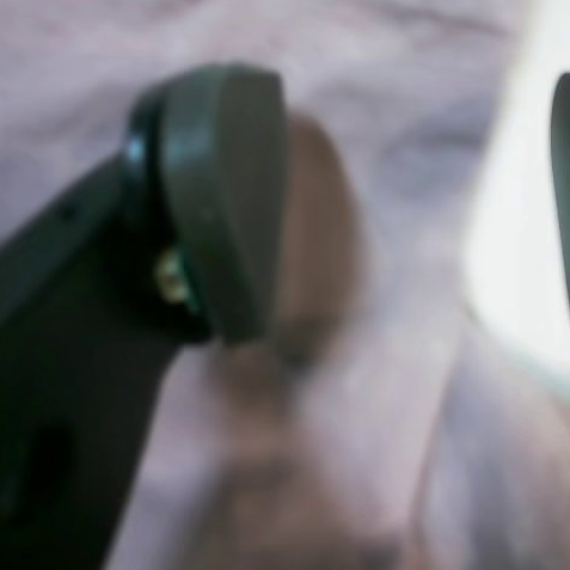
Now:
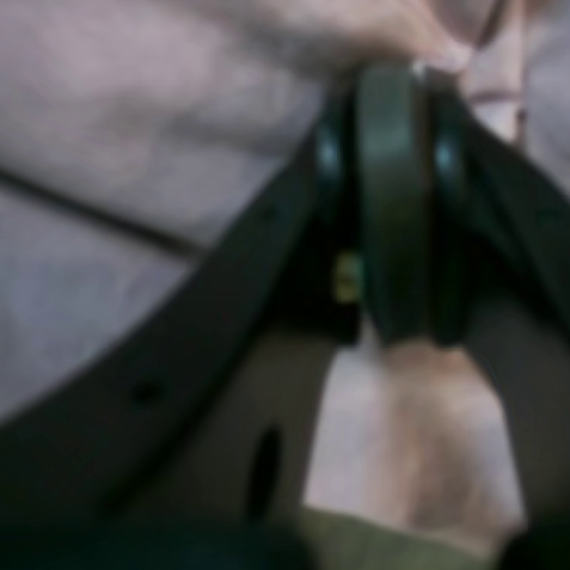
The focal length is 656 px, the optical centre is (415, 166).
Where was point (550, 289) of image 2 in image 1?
on the gripper
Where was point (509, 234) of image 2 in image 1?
on the gripper
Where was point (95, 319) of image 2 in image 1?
out of view
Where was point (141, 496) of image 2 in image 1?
on the gripper
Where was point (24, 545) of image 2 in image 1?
on the gripper
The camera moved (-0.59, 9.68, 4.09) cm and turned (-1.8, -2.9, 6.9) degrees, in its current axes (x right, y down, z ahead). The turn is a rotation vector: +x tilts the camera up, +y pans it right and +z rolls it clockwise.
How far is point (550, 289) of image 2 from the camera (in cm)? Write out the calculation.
In image 1: it moves with the camera, so can't triangulate
Depth ≈ 7.1 cm
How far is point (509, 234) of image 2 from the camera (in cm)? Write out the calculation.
In image 1: it moves with the camera, so can't triangulate
Depth ≈ 8.4 cm
